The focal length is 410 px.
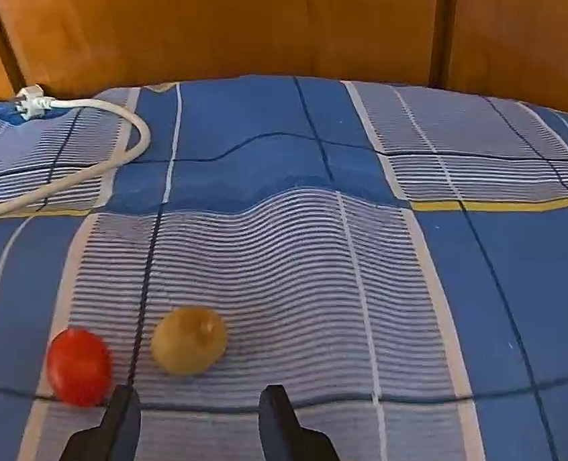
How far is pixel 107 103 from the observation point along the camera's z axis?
0.280 metres

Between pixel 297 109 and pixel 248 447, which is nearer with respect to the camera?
pixel 248 447

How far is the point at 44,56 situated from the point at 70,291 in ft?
0.836

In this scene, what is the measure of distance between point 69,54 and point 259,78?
0.546ft

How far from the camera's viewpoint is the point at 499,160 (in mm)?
251

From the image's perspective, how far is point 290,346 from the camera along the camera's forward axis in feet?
0.500

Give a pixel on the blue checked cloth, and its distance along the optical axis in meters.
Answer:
(510,253), 0.193 meters

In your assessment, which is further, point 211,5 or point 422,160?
point 211,5

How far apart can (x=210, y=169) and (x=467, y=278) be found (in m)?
0.149

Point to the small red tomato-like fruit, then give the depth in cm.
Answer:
(79,367), 12.6 cm

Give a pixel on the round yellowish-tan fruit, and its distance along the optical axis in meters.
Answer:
(188, 339), 0.136 meters

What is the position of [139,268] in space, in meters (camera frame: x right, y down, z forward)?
(-0.064, 0.016, 0.176)

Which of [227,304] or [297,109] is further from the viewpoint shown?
[297,109]

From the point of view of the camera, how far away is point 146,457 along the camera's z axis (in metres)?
0.120

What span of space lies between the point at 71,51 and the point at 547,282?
0.380 metres

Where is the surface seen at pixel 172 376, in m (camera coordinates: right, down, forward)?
(-0.041, 0.055, 0.144)

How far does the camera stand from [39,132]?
10.49 inches

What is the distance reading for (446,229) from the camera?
0.668 feet

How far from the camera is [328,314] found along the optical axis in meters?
0.162

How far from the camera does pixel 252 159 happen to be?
0.233 meters
